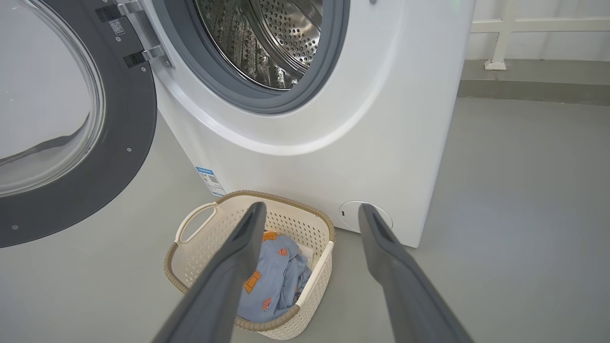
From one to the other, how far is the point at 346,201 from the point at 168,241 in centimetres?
46.8

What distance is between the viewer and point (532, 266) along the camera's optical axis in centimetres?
39.8

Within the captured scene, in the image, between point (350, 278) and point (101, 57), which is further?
point (350, 278)

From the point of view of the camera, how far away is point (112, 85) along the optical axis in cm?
37.4

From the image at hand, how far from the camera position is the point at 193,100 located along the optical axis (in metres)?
0.470

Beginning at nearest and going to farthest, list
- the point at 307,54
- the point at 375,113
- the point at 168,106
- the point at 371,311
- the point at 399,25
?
the point at 399,25 < the point at 375,113 < the point at 371,311 < the point at 168,106 < the point at 307,54

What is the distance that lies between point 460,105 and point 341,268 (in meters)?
0.755

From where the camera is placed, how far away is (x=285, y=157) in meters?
0.438

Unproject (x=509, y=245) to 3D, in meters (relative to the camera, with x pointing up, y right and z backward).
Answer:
(-0.145, 0.391, -0.436)

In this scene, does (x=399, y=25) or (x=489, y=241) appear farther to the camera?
(x=489, y=241)

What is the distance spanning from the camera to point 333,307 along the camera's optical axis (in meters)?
0.410

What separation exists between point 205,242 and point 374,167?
35.8 centimetres

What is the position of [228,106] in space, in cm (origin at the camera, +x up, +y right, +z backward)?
(11.6, -14.2, -44.5)

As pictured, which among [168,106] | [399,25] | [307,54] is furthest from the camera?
[307,54]

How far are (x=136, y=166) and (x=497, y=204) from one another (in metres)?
0.749

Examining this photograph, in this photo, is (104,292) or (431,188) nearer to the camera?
(431,188)

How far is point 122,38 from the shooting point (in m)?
0.366

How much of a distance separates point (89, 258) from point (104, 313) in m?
0.204

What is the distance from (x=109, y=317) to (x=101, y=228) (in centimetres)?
32.6

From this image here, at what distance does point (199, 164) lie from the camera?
0.618 m

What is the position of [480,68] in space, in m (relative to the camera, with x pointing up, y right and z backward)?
(0.374, 0.656, -0.861)

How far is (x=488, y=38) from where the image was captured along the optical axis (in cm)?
83.8

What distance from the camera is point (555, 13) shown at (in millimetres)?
715
